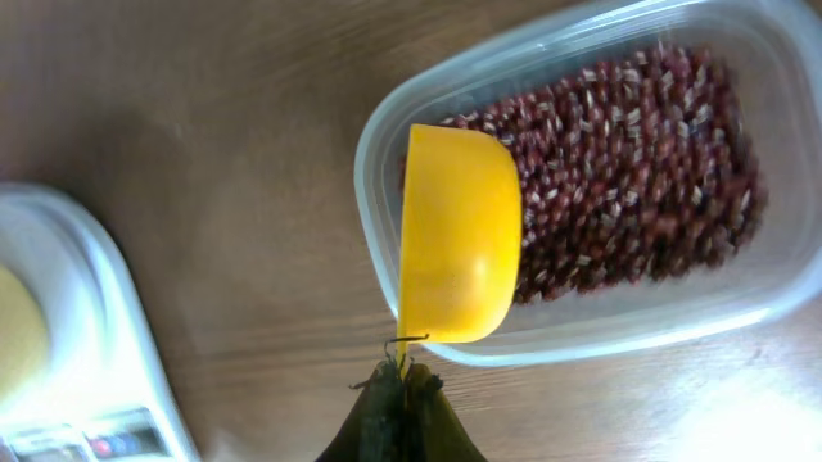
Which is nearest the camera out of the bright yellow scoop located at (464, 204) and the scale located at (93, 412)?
The bright yellow scoop.
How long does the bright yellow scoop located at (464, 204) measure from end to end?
6.4 cm.
